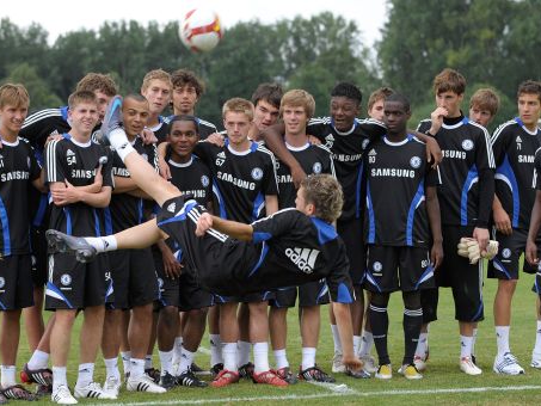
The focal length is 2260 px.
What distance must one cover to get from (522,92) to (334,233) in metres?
5.52

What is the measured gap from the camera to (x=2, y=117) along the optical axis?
54.7ft

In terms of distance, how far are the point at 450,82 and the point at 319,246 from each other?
464 centimetres

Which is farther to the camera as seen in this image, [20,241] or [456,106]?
[456,106]

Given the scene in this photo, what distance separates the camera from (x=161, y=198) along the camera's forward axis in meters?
15.9

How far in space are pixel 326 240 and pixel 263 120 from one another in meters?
4.36

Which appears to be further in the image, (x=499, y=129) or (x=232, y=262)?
(x=499, y=129)

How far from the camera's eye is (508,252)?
2006 cm

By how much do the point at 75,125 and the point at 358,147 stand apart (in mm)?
3303

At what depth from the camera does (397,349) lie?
21.6 meters

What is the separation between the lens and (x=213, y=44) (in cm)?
3348

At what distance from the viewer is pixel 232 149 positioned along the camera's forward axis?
18.3 metres

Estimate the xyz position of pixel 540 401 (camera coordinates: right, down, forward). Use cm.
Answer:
(195, 144, 1629)

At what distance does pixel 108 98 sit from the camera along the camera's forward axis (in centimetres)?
1802

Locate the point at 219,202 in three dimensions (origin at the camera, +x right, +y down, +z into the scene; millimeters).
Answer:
(-416, -5, 18318)

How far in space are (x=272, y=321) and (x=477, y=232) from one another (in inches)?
81.1

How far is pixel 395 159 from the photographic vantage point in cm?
1872

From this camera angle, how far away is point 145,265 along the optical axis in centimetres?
1711

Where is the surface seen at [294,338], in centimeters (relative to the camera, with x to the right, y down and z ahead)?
(24, 137, 2284)

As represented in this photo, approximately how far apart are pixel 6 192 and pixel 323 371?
3.18m
